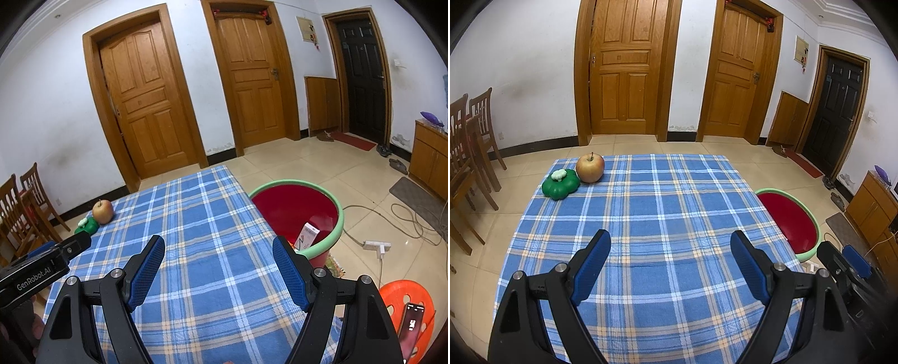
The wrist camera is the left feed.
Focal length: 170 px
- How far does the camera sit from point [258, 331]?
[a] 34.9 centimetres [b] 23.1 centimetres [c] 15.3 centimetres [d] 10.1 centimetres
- c
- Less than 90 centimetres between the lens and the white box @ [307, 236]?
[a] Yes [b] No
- a
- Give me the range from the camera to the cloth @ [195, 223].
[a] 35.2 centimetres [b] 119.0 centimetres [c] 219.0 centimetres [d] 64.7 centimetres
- a
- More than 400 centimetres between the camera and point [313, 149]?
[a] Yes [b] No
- b
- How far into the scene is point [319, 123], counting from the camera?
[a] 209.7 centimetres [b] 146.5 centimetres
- a
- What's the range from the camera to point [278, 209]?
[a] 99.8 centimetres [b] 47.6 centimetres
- b
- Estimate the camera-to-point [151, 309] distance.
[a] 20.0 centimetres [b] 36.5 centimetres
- a
